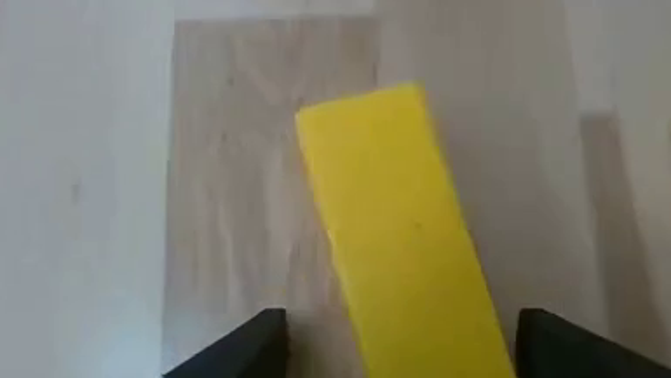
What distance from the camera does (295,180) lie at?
119 mm

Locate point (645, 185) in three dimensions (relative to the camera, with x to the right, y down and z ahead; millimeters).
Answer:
(66, -1, 119)

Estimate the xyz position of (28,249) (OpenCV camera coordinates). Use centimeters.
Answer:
(-6.2, 1.2, 11.4)

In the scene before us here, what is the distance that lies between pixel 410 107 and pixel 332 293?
3.9cm

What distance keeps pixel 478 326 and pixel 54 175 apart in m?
0.090

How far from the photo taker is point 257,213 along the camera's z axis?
117 millimetres

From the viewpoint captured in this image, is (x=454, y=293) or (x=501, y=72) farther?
(x=501, y=72)

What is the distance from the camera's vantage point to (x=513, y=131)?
0.123 meters

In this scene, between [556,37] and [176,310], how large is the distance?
0.102 metres

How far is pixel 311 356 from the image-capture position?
0.107 m

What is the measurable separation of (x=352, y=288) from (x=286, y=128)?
0.042 m

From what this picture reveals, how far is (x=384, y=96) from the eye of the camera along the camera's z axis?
0.359 feet

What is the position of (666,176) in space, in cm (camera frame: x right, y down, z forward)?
(7.1, -0.3, 12.0)

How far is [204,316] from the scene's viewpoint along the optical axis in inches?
4.32

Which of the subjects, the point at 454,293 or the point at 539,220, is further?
the point at 539,220

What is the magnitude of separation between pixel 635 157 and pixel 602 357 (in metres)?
0.057

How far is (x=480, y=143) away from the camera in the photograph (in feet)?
0.400

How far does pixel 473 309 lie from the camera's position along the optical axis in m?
0.096

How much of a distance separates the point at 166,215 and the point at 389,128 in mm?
49

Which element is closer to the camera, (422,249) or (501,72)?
(422,249)

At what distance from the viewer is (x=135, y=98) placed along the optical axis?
0.410ft
